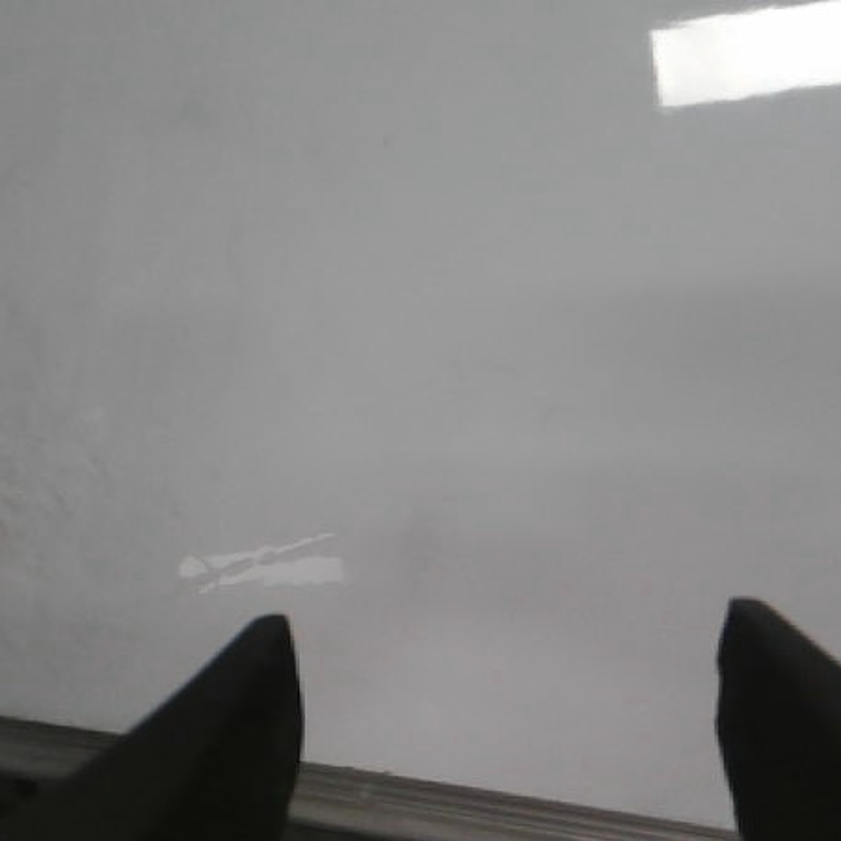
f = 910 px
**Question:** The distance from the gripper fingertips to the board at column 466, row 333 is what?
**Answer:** 183 millimeters

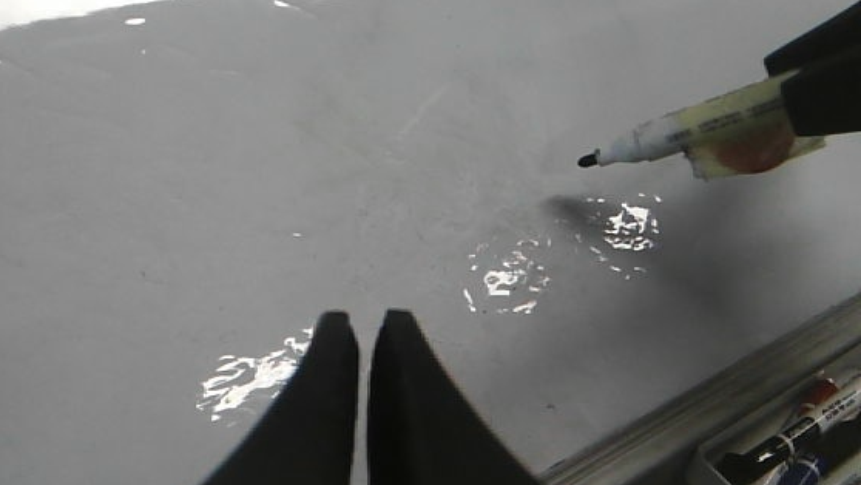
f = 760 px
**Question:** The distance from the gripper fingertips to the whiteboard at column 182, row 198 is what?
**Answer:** 144 millimeters

